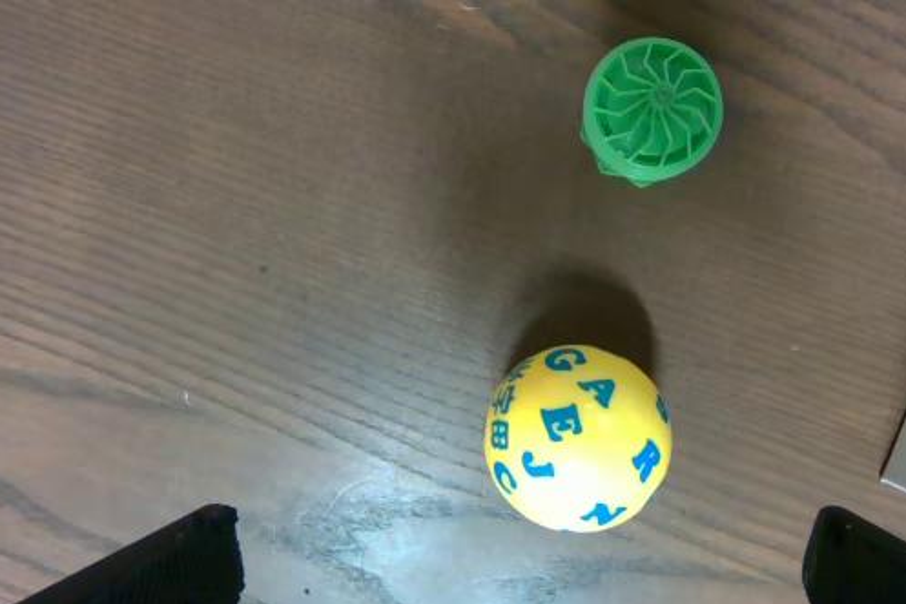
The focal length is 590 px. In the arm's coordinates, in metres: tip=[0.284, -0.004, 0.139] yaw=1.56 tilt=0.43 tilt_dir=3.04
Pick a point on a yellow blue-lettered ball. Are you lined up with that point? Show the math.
Yellow blue-lettered ball: at (576, 418)
Spot straight below the gripper: (500, 424)
Error right in the image ~ 0.024 m
Error up in the image ~ 0.003 m
Image right, in the arm's axes = (cos(yaw), sin(yaw)) = (cos(1.56), sin(1.56)) = (0.011, 1.000)
Image up, in the arm's axes = (-sin(yaw), cos(yaw)) = (-1.000, 0.011)
Move = error right * image right + error up * image up = 0.024 * (0.011, 1.000) + 0.003 * (-1.000, 0.011) = (-0.003, 0.024) m
Target = tip + move = (0.284, -0.004) + (-0.003, 0.024) = (0.281, 0.020) m
Distance to move = sqrt((-0.003)**2 + 0.024**2) = 0.024 m
Lined up (within 0.02 m)? 0.024 >= 0.02, so no
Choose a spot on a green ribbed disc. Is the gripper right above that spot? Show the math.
Green ribbed disc: at (653, 112)
Spot straight below the gripper: (500, 424)
Error right in the image ~ 0.057 m
Error up in the image ~ 0.111 m
Image right, in the arm's axes = (cos(yaw), sin(yaw)) = (cos(1.56), sin(1.56)) = (0.011, 1.000)
Image up, in the arm's axes = (-sin(yaw), cos(yaw)) = (-1.000, 0.011)
Move = error right * image right + error up * image up = 0.057 * (0.011, 1.000) + 0.111 * (-1.000, 0.011) = (-0.110, 0.058) m
Target = tip + move = (0.284, -0.004) + (-0.110, 0.058) = (0.174, 0.054) m
Distance to move = sqrt((-0.110)**2 + 0.058**2) = 0.124 m
Lined up (within 0.02 m)? 0.124 >= 0.02, so no
